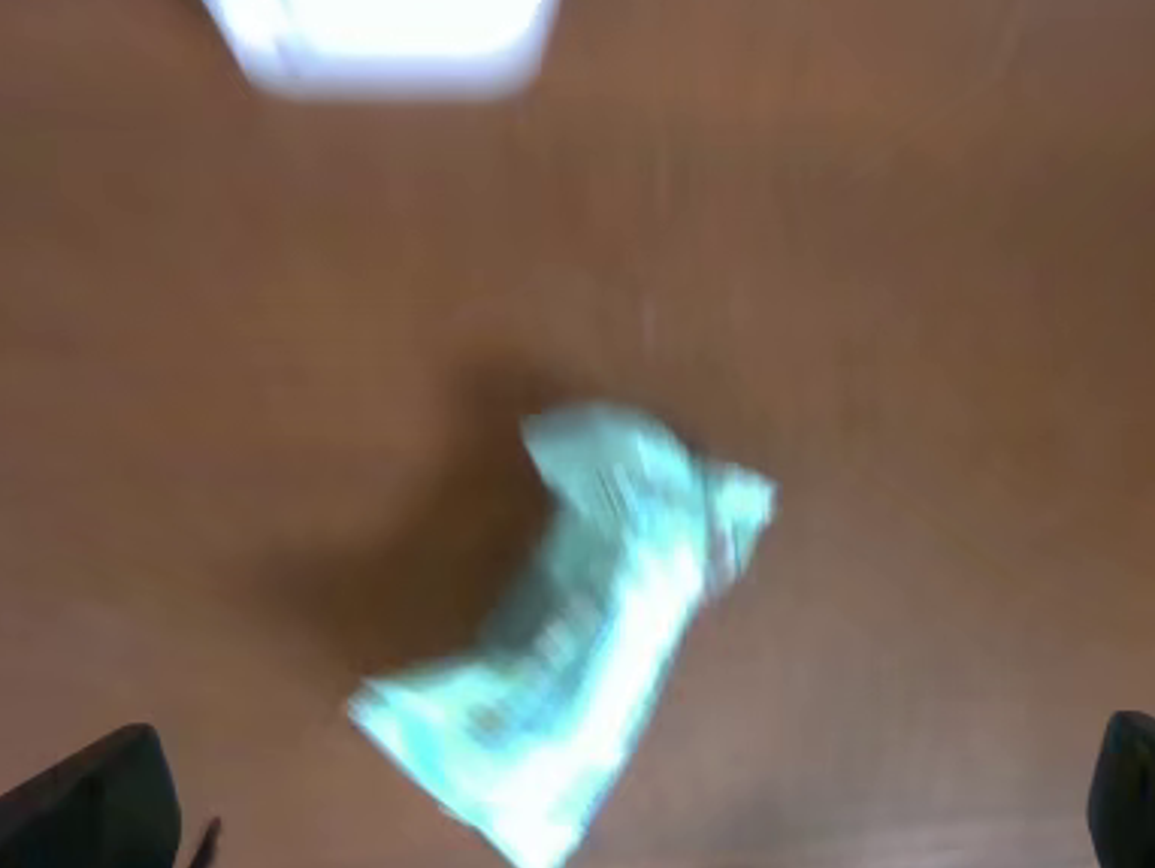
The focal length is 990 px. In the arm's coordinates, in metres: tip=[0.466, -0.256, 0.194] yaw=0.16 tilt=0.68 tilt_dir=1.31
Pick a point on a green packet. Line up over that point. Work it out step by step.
Green packet: at (506, 724)
Spot straight below the gripper: (422, 644)
Error right in the image ≈ 0.015 m
Error up in the image ≈ -0.015 m
Image right, in the arm's axes = (cos(yaw), sin(yaw)) = (cos(0.16), sin(0.16)) = (0.987, 0.159)
Image up, in the arm's axes = (-sin(yaw), cos(yaw)) = (-0.159, 0.987)
Move = error right × image right + error up × image up = 0.015 × (0.987, 0.159) + (-0.015) × (-0.159, 0.987) = (0.017, -0.012) m
Goal = tip + move = (0.466, -0.256) + (0.017, -0.012) = (0.483, -0.268) m
Distance to move = √(0.017² + (-0.012)²) = 0.021 m
Lined up already (within 0.02 m)? 0.021 ≥ 0.02, so no
